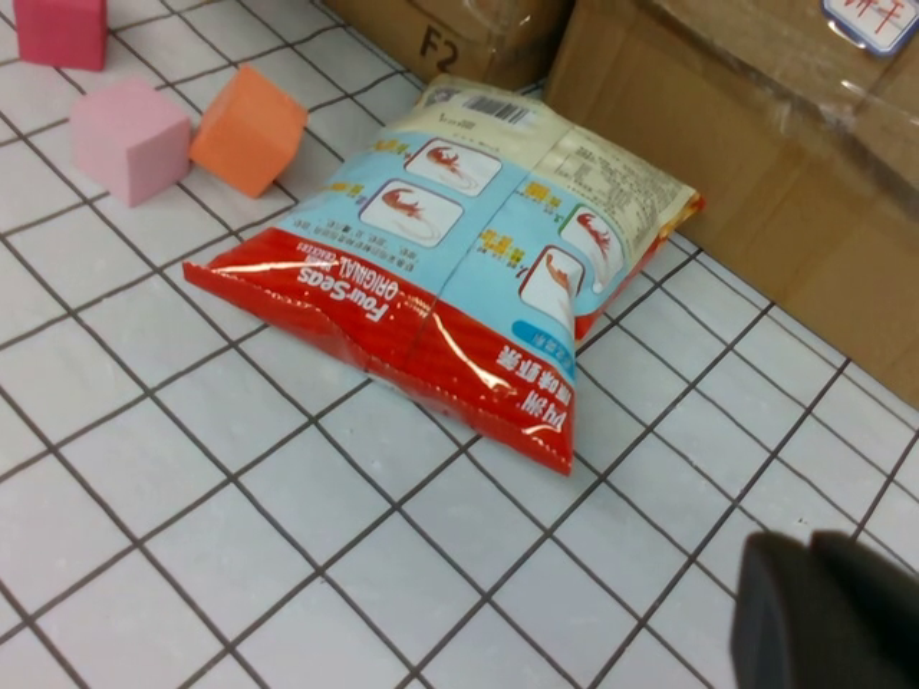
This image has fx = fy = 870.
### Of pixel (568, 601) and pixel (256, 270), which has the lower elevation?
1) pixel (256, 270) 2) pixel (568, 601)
2

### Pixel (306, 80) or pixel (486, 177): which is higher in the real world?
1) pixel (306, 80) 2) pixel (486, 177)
2

